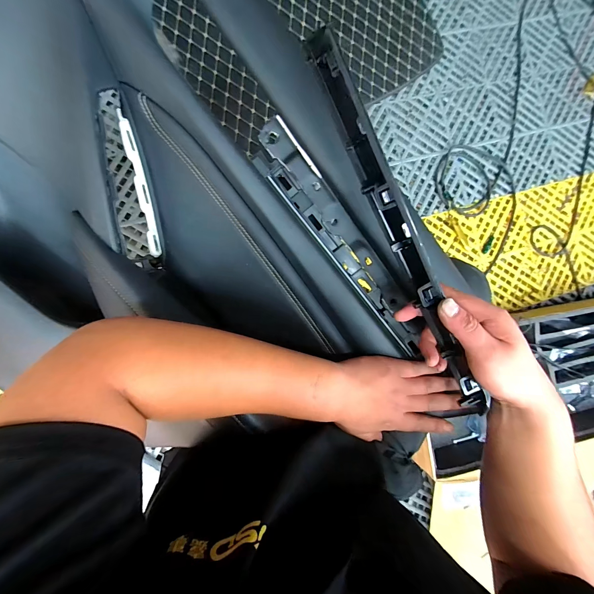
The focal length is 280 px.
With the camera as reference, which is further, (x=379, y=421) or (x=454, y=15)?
(x=454, y=15)

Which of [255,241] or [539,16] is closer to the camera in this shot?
[255,241]

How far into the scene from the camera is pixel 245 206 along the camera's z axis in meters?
0.347

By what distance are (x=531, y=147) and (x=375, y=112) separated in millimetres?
626

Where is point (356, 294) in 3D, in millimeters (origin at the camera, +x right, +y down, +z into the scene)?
(77, -3, 358)

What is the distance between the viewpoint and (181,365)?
8.88 inches

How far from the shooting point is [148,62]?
1.036 feet

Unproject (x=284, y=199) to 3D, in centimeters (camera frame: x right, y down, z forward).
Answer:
(-1.5, -12.1, 34.4)

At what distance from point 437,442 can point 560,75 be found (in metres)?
1.466

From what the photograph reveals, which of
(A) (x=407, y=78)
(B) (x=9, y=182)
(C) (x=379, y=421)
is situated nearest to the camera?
(C) (x=379, y=421)

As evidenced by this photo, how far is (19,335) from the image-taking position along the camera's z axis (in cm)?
35.4

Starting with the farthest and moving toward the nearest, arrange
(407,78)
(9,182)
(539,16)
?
(539,16) > (407,78) > (9,182)

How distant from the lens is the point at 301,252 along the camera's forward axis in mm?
353

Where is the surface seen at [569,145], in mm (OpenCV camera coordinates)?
(1045, -582, 1063)

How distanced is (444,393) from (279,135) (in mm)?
377

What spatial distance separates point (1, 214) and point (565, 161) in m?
1.651

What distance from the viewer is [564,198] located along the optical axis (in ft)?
3.465

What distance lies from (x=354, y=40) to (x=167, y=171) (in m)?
0.263

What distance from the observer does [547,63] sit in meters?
1.067

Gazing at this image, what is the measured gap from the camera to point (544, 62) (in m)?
1.065

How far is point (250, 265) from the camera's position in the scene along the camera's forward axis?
1.212ft

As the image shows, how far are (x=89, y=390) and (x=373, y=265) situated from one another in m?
0.306

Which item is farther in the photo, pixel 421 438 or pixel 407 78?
pixel 407 78
